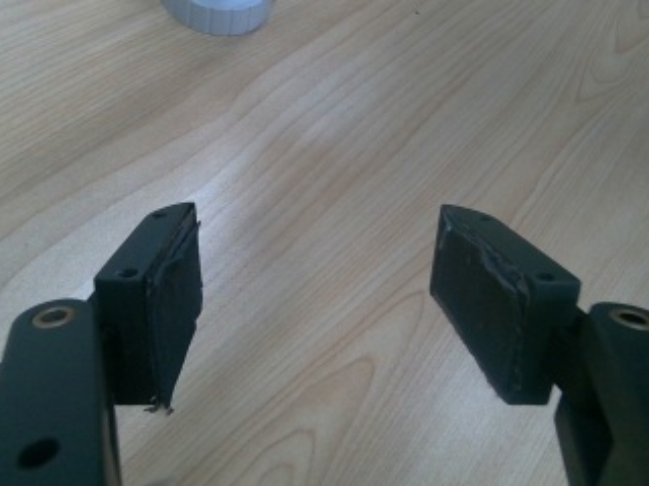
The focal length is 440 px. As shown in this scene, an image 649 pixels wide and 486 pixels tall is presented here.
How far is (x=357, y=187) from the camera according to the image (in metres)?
0.210

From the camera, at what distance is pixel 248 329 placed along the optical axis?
0.169 metres

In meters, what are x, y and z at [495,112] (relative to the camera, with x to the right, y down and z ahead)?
(0.097, -0.075, 0.258)

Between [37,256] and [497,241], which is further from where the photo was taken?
[37,256]

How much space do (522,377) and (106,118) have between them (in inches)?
7.21

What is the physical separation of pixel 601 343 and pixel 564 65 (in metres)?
0.282

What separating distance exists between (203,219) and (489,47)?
21.3 centimetres

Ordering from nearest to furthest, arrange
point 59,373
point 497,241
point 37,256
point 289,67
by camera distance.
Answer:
point 59,373 → point 497,241 → point 37,256 → point 289,67

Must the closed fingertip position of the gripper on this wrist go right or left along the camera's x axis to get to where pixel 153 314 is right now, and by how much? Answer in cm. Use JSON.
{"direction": "left", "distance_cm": 2.7}

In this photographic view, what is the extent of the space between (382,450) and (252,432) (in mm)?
50

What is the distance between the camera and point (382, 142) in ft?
0.737

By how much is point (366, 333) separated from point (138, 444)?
9.4 cm

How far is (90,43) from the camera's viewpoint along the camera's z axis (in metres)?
0.196

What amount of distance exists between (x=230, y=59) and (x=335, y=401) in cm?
16.8

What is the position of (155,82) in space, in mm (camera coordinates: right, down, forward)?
(-79, -75, 199)

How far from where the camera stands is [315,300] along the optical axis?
0.597 feet

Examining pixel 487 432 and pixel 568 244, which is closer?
pixel 487 432

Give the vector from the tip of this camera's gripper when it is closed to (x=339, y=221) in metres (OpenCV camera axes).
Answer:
(0.010, -0.005, 0.092)

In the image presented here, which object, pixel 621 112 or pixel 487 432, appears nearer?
pixel 487 432

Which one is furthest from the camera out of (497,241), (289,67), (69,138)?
(289,67)

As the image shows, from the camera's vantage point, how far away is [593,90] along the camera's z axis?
294mm

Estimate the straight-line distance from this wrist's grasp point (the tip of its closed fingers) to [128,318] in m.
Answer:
0.048

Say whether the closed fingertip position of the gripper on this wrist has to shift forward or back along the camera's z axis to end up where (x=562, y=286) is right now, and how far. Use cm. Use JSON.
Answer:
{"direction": "back", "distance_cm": 2.8}

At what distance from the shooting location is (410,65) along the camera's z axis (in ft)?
0.829

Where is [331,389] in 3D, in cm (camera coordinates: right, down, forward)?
(0.2, 5.7, 17.0)

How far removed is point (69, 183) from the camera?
0.554ft

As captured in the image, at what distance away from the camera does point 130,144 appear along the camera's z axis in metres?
0.183
